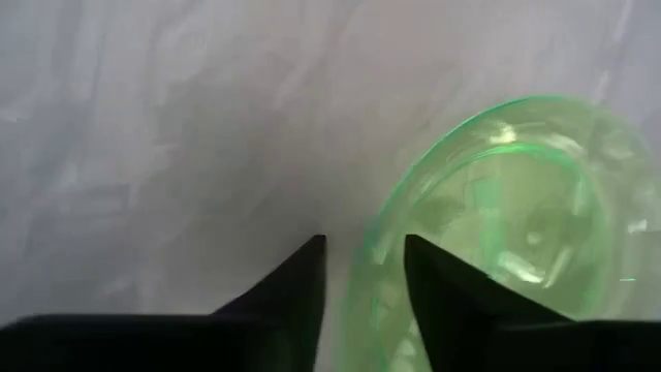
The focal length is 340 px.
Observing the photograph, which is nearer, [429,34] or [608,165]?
[429,34]

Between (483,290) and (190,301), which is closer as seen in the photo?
(483,290)

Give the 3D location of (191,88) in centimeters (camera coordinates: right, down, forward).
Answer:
(-4.1, -2.9, 9.5)

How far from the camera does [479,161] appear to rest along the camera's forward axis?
0.130 m

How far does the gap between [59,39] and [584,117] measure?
0.644ft

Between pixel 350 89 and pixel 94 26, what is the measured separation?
73mm

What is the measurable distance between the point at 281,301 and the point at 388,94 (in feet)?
0.273

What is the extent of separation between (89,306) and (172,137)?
0.054m

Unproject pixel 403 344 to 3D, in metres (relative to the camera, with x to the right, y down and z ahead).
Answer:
(0.027, 0.060, 0.129)

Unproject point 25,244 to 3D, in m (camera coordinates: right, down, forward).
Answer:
(-0.082, 0.015, 0.088)

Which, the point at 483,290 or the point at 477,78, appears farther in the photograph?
the point at 477,78

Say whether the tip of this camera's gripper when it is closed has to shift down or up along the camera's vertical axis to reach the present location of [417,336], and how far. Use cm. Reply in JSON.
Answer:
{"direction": "down", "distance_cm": 3.9}

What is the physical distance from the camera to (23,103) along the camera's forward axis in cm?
8.3

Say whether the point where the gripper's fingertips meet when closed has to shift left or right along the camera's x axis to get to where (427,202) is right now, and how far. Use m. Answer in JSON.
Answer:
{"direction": "right", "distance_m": 0.025}

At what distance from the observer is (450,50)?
0.124 m

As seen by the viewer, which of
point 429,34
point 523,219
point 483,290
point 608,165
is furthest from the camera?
point 608,165

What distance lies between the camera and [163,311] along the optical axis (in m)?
0.103

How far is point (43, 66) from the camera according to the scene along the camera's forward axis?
0.083 metres

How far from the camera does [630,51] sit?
0.160 metres

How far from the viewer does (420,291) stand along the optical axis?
0.089m

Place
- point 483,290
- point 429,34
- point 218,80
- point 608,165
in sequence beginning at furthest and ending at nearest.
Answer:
1. point 608,165
2. point 429,34
3. point 218,80
4. point 483,290

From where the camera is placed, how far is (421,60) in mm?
120

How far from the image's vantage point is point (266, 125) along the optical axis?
10.5 cm

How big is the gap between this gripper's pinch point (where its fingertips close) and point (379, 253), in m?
0.017

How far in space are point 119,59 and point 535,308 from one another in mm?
113

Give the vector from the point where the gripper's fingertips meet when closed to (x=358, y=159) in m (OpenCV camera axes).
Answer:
(-0.001, -0.030, 0.009)

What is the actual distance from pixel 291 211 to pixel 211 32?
0.193 ft
